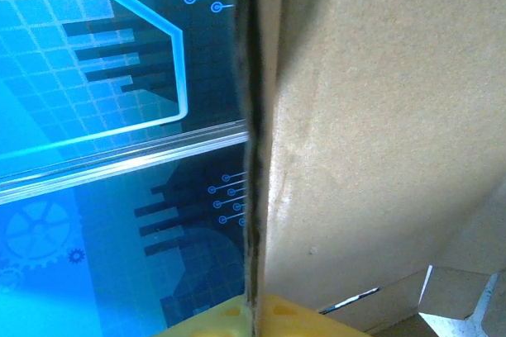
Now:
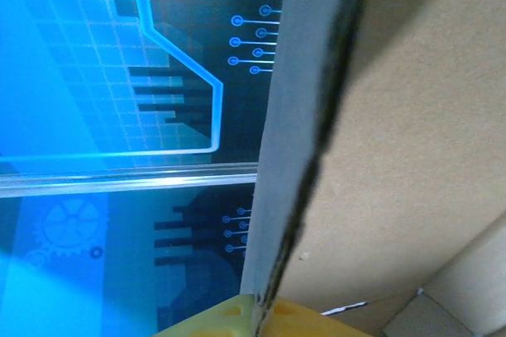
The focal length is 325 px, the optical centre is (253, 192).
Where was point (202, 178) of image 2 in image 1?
[175, 151]
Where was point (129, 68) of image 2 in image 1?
[64, 26]
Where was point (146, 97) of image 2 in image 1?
[93, 62]
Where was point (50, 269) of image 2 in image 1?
[26, 286]
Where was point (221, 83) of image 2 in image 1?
[180, 30]
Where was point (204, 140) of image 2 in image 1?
[171, 105]
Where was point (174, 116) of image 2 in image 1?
[130, 81]
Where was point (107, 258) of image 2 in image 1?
[91, 259]
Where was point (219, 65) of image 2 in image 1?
[174, 6]
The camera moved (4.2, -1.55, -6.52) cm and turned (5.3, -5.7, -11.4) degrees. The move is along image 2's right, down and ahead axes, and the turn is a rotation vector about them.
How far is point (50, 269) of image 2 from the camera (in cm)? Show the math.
In image 1: (26, 286)
Lens distortion: small
With the camera's turn undone = (26, 286) rotated by (-5.3, 5.7, 11.4) degrees = (50, 270)
Shift in y = 270 - 269 = 1 px, too small to triangulate
Estimated depth ≈ 68.0 cm
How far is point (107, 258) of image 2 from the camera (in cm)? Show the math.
In image 1: (91, 259)
Lens distortion: small
With the camera's turn undone = (91, 259) rotated by (-5.3, 5.7, 11.4) degrees = (114, 257)
Shift in x = 114 - 107 = 7 px, too small to triangulate
Estimated depth ≈ 70.7 cm
